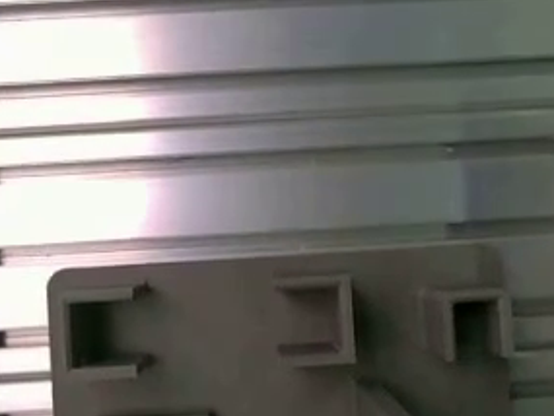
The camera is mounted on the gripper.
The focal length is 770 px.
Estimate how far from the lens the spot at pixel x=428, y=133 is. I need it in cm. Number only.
38
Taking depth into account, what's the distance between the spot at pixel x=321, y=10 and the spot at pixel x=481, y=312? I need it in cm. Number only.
16
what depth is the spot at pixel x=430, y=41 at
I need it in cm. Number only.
38
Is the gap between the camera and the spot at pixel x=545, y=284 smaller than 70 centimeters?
Yes
